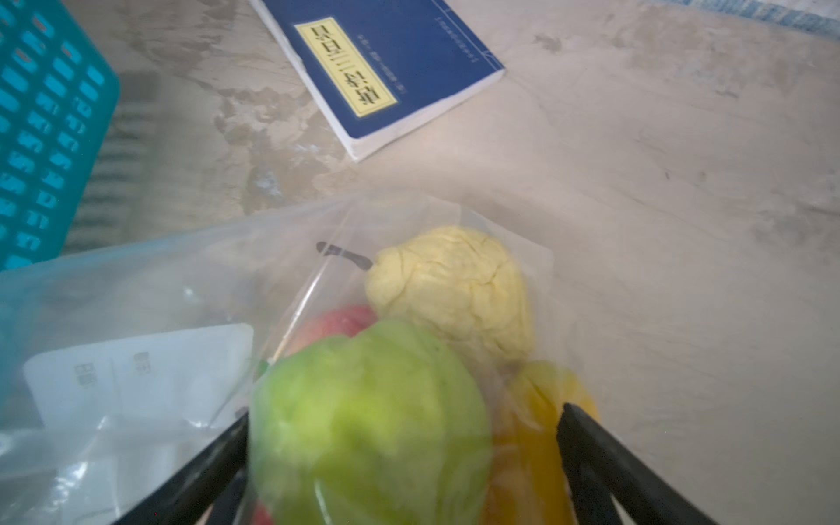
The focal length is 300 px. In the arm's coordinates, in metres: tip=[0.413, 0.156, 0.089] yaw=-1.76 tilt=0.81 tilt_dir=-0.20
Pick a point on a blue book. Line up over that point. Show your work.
Blue book: pixel (389, 61)
Going straight down, the gripper lands at: (411, 404)
Gap right in the image ≈ -0.016 m
Gap up in the image ≈ 0.214 m
Image right, in the arm's axes = (cos(yaw), sin(yaw)) = (cos(-1.76), sin(-1.76)) = (-0.188, -0.982)
Image up, in the arm's axes = (-sin(yaw), cos(yaw)) = (0.982, -0.188)
Move = gap right · image right + gap up · image up = -0.016 · (-0.188, -0.982) + 0.214 · (0.982, -0.188) = (0.213, -0.025) m
Target = tip + move = (0.413, 0.156) + (0.213, -0.025) = (0.626, 0.131) m
Length of the move = √(0.213² + (-0.025)²) = 0.214 m
Lined up to begin with (within 0.02 m)? 0.214 ≥ 0.02, so no
